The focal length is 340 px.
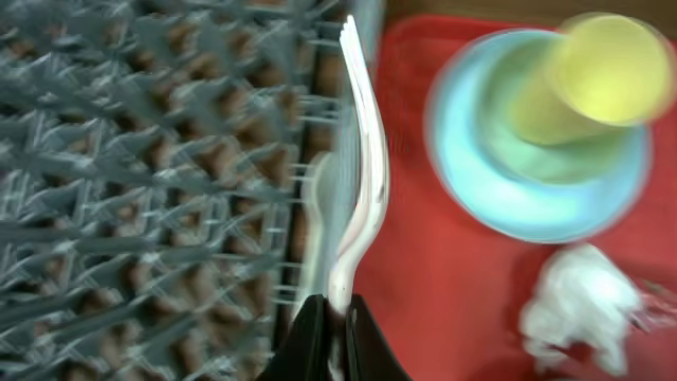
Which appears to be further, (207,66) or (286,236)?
(207,66)

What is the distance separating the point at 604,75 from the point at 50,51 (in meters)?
0.44

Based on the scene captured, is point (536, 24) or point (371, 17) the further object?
point (536, 24)

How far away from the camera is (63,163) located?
0.940 feet

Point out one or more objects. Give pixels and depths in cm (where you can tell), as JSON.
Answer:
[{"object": "white plastic fork", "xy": [366, 159]}, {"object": "spoon", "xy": [317, 196], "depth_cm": 26.7}]

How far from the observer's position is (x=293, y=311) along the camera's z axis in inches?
10.60

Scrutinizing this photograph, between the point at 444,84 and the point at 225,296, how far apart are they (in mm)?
258

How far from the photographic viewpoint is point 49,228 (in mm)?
282

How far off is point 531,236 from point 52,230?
1.296ft

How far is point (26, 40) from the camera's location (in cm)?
30.3

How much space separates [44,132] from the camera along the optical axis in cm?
29.4

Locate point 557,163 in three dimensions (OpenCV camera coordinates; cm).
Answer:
(17.5, -2.2, 27.3)

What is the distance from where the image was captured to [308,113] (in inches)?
11.72

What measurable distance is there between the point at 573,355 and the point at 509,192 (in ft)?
0.47

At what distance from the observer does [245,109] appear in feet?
0.97

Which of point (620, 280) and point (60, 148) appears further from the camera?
point (60, 148)

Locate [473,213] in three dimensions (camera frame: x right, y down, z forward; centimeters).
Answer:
(11.1, 1.8, 28.5)

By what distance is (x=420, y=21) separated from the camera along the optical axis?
31.5cm
